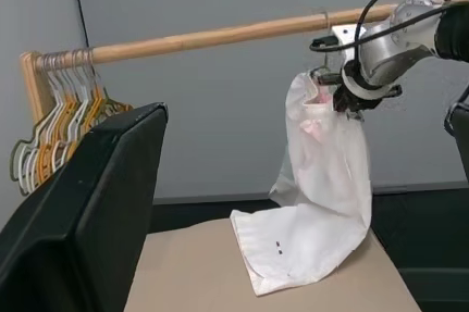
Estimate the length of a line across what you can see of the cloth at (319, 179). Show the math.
True size ~ 26.3 cm
Edge pixels: (267, 292), (348, 117)
Size in the image = sqrt((348 - 267)**2 + (292 - 117)**2) = 193 px
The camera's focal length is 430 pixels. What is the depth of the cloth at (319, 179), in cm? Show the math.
Distance from the camera = focal length * true size / size in the image = 430 * 26.3 / 193 = 58.6 cm
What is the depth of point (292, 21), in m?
0.677
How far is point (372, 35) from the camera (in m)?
0.517
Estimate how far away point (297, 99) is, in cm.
68.0
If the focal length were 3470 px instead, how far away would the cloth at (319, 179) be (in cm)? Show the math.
Distance from the camera = focal length * true size / size in the image = 3470 * 26.3 / 193 = 472.9 cm
